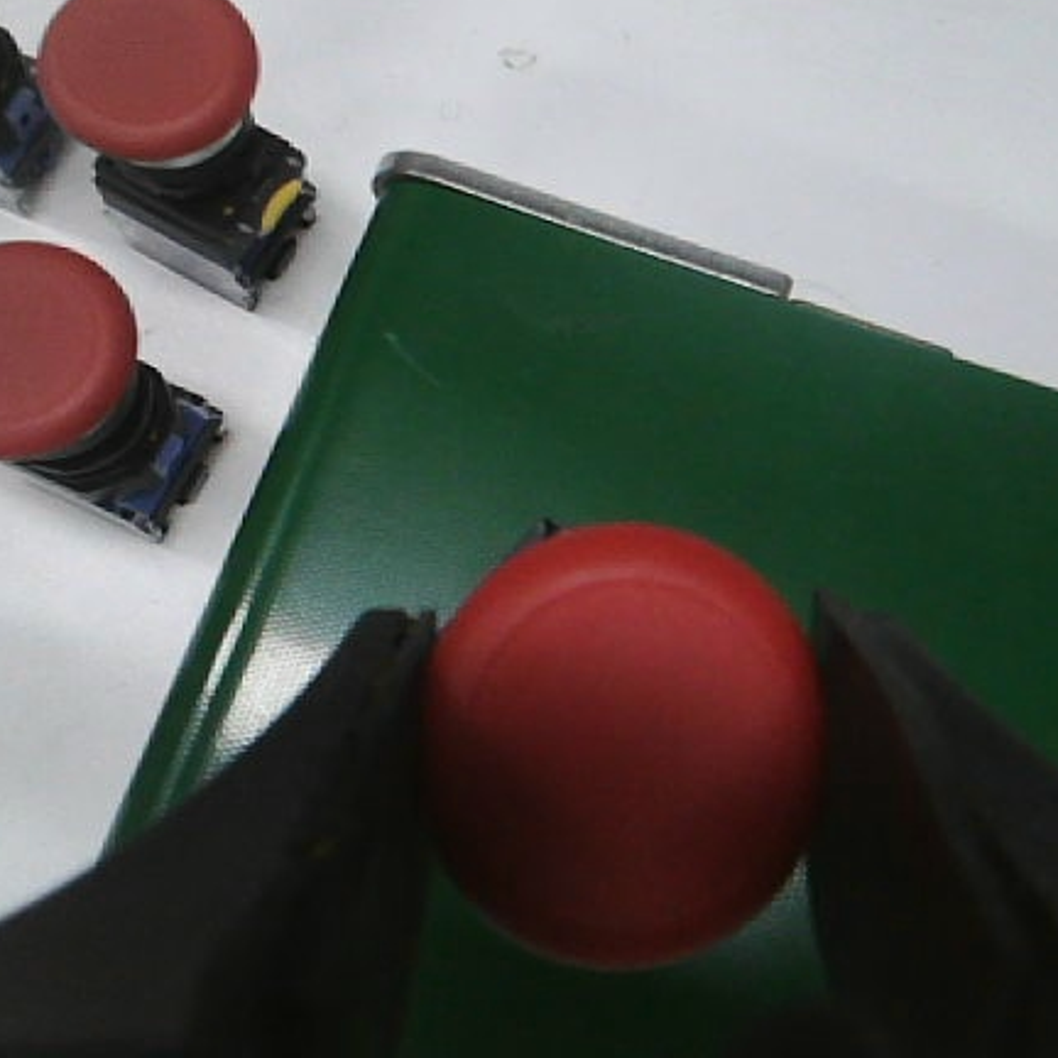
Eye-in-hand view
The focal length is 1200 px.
<question>How much is the width of the red mushroom-shaped push button (m)? Digits only.</question>
<answer>0.037</answer>
<question>In three-dimensional space, how far apart are the red mushroom-shaped push button near (x=628, y=740) and the white desk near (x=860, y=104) (m)? Digits only.</question>
<answer>0.249</answer>
<question>Compare the depth of the red mushroom-shaped push button and the white desk; which is closer to the camera?</question>
<answer>red mushroom-shaped push button</answer>
